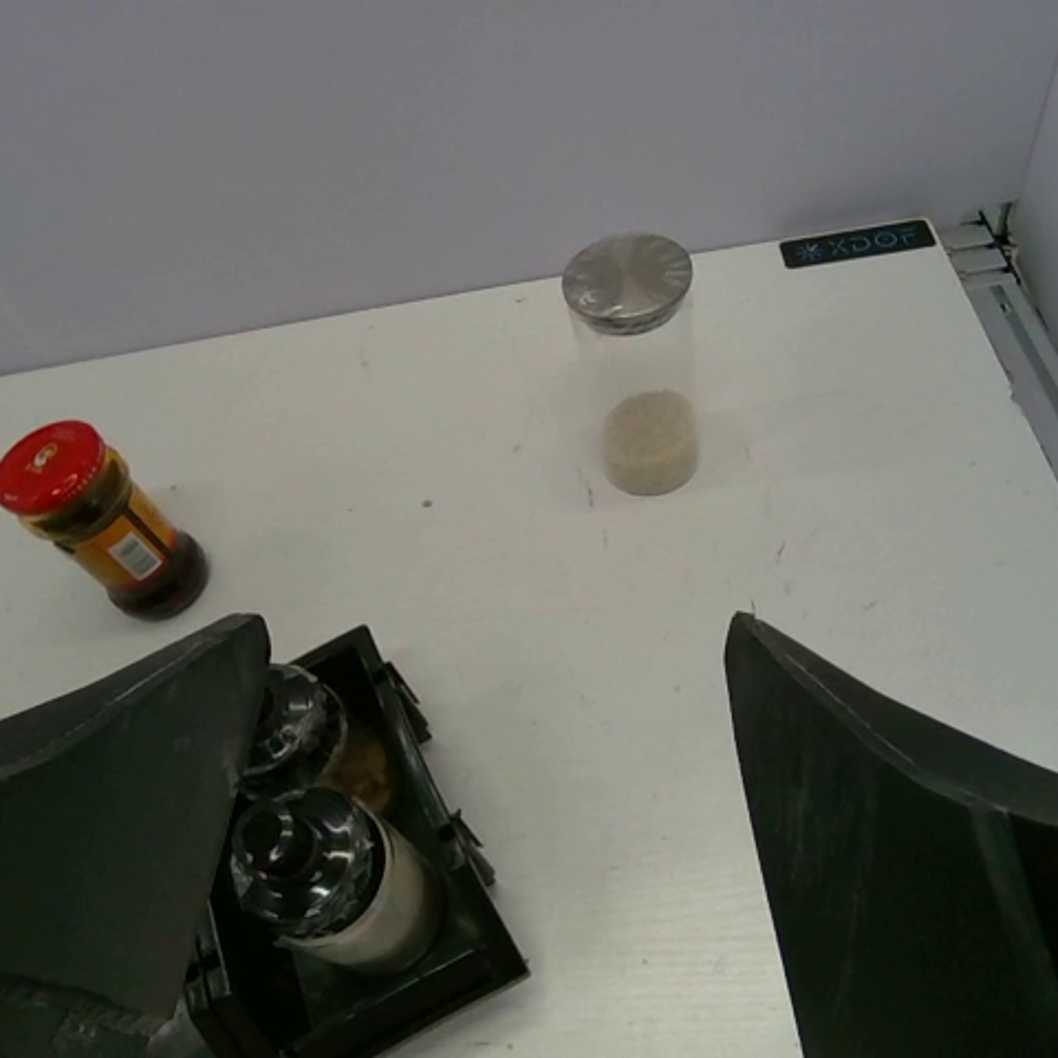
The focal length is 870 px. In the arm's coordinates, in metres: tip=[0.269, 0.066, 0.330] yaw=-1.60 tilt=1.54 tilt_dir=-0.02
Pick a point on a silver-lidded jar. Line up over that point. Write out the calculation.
Silver-lidded jar: pixel (344, 891)
Where the gripper would land: (662, 983)
Gap right in the picture ≈ -0.112 m
Gap up in the picture ≈ 0.017 m
Picture right, in the arm's axes = (cos(yaw), sin(yaw)) = (cos(-1.60), sin(-1.60)) = (-0.029, -1.000)
Picture up, in the arm's axes = (-sin(yaw), cos(yaw)) = (1.000, -0.029)
Move = gap right * picture right + gap up * picture up = -0.112 * (-0.029, -1.000) + 0.017 * (1.000, -0.029) = (0.020, 0.112) m
Goal = tip + move = (0.269, 0.066) + (0.020, 0.112) = (0.289, 0.178) m
Length of the move = sqrt(0.020^2 + 0.112^2) = 0.114 m
Already lined up (within 0.02 m)? 0.114 >= 0.02, so no
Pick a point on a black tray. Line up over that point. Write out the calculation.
Black tray: pixel (261, 1001)
Where the gripper would land: (662, 983)
Gap right in the picture ≈ -0.172 m
Gap up in the picture ≈ -0.012 m
Picture right, in the arm's axes = (cos(yaw), sin(yaw)) = (cos(-1.60), sin(-1.60)) = (-0.029, -1.000)
Picture up, in the arm's axes = (-sin(yaw), cos(yaw)) = (1.000, -0.029)
Move = gap right * picture right + gap up * picture up = -0.172 * (-0.029, -1.000) + (-0.012) * (1.000, -0.029) = (-0.007, 0.172) m
Goal = tip + move = (0.269, 0.066) + (-0.007, 0.172) = (0.262, 0.238) m
Length of the move = sqrt((-0.007)^2 + 0.172^2) = 0.172 m
Already lined up (within 0.02 m)? 0.172 >= 0.02, so no
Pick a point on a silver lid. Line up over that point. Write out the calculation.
Silver lid: pixel (624, 285)
Where the gripper would land: (662, 983)
Gap right in the picture ≈ 0.021 m (measured parallel to the ground, though from here the point appears left of the landing spot)
Gap up in the picture ≈ 0.300 m
Picture right, in the arm's axes = (cos(yaw), sin(yaw)) = (cos(-1.60), sin(-1.60)) = (-0.029, -1.000)
Picture up, in the arm's axes = (-sin(yaw), cos(yaw)) = (1.000, -0.029)
Move = gap right * picture right + gap up * picture up = 0.021 * (-0.029, -1.000) + 0.300 * (1.000, -0.029) = (0.299, -0.030) m
Goal = tip + move = (0.269, 0.066) + (0.299, -0.030) = (0.568, 0.036) m
Length of the move = sqrt(0.299^2 + (-0.030)^2) = 0.301 m
Already lined up (within 0.02 m)? 0.301 >= 0.02, so no
